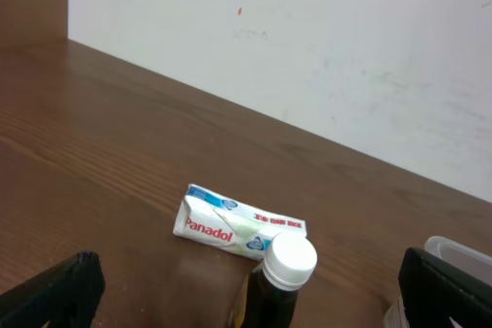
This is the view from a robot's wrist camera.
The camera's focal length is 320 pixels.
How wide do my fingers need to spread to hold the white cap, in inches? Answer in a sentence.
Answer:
The white cap is roughly 1.1 inches across.
